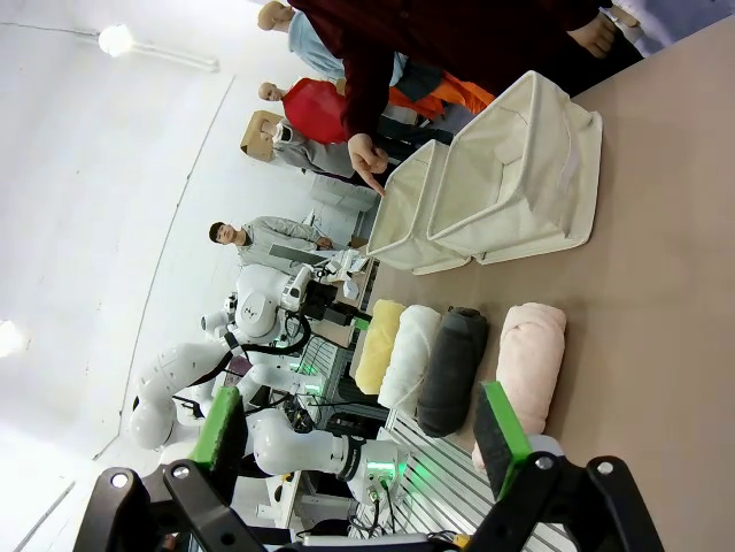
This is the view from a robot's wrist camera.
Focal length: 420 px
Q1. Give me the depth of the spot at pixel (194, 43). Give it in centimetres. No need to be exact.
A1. Its depth is about 382 centimetres.

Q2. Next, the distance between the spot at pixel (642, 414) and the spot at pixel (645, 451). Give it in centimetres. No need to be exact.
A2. About 4 centimetres, straight-line.

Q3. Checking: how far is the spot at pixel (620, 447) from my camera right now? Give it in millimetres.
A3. Roughly 353 millimetres.

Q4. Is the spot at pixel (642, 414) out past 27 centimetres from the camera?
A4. Yes

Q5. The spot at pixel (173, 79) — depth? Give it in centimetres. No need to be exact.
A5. Approximately 419 centimetres.

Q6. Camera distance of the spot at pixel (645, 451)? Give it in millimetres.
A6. It's about 322 millimetres away.

